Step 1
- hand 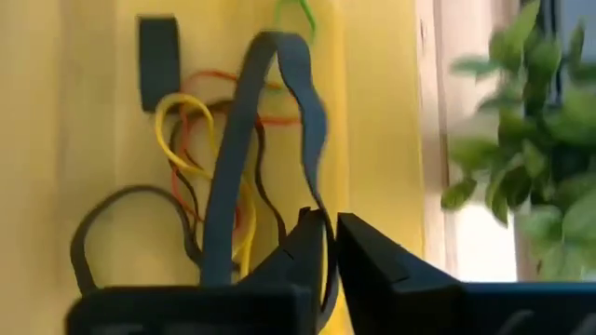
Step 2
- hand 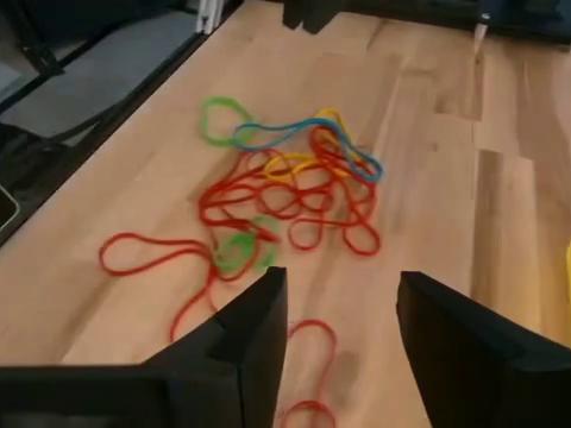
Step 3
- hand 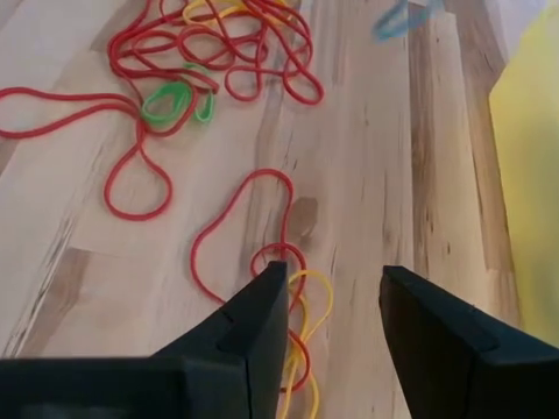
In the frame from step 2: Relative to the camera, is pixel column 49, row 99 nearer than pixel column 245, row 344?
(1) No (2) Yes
1
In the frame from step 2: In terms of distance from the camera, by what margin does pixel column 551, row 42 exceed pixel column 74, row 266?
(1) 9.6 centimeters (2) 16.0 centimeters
2
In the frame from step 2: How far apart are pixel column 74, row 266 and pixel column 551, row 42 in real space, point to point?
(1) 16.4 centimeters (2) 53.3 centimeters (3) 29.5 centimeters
2
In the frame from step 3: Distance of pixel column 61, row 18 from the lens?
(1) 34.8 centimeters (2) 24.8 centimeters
2
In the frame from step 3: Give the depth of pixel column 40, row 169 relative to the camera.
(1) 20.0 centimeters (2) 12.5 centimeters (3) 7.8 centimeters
1
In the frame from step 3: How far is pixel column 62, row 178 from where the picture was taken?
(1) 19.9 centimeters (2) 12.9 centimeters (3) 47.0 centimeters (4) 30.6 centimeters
1
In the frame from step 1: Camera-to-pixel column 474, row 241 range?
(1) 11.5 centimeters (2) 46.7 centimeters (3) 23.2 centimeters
3
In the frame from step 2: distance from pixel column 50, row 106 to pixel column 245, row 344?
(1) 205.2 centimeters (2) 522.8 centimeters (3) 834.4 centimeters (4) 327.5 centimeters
1
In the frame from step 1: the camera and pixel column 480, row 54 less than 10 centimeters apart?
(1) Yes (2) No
2
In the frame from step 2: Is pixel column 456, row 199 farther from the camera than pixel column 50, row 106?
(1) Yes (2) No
2
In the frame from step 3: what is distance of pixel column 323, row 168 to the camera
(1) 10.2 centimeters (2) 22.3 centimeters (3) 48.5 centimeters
2
